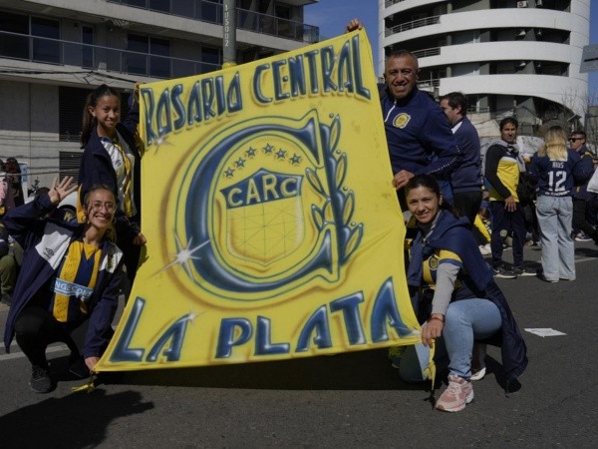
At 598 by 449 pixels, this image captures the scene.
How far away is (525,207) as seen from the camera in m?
9.92

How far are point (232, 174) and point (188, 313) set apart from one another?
36.9 inches

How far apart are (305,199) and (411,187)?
26.3 inches

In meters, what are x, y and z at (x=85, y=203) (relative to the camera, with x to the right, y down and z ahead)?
(-1.27, -0.13, 3.94)

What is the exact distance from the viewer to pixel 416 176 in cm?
378

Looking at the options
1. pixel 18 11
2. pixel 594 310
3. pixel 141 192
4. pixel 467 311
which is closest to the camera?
pixel 467 311

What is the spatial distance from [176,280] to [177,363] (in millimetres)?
572

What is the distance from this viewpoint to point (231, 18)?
8725 millimetres

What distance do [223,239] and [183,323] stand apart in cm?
60

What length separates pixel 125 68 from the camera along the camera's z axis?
28.0 metres

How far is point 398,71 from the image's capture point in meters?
4.24

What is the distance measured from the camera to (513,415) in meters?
3.51

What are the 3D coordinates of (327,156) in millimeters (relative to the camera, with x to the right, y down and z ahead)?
(171, -413, 4076)

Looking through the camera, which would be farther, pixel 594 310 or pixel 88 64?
pixel 88 64

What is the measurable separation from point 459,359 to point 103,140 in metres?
2.50

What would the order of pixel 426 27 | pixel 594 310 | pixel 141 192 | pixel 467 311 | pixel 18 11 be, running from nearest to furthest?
pixel 467 311 < pixel 141 192 < pixel 594 310 < pixel 18 11 < pixel 426 27

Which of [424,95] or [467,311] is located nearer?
[467,311]

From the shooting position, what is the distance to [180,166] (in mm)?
4353

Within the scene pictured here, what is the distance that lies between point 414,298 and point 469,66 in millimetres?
52608

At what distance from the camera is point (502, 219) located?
832cm

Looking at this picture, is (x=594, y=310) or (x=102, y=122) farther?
(x=594, y=310)

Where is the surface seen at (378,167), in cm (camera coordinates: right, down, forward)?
(46, -33, 394)

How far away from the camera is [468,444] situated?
314 centimetres
